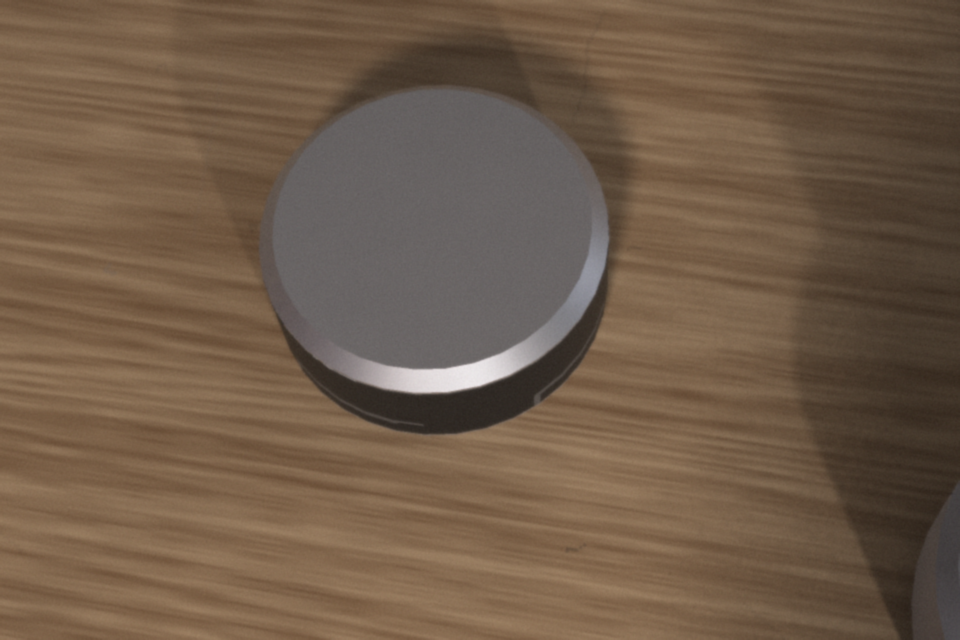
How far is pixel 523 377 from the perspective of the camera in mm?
368

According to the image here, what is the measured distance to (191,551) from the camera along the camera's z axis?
1.251 ft

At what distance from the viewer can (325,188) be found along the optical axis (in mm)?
383

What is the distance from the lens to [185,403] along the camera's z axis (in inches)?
15.69

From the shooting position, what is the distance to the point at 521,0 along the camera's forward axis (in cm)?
44.7

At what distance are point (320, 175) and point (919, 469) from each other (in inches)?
6.38

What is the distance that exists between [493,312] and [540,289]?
0.012 m

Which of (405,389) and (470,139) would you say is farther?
(470,139)

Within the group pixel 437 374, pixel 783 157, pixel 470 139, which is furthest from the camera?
pixel 783 157

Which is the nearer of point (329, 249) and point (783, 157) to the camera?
point (329, 249)

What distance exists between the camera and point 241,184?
426mm

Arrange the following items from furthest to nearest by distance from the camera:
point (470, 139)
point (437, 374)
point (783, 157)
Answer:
point (783, 157), point (470, 139), point (437, 374)

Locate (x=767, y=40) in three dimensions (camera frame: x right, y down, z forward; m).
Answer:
(0.080, -0.078, 0.436)

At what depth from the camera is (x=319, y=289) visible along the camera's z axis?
1.217 ft

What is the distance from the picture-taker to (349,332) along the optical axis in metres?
0.365

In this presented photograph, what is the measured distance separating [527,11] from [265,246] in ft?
0.381

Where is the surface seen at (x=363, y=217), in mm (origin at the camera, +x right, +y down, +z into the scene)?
(-28, -25, 379)

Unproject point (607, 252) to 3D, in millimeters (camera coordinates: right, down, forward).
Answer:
(31, -16, 376)

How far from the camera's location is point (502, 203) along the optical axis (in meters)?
0.378

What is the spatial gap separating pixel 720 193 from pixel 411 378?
10.7 centimetres

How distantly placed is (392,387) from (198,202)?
9.5 cm

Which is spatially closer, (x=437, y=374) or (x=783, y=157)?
(x=437, y=374)
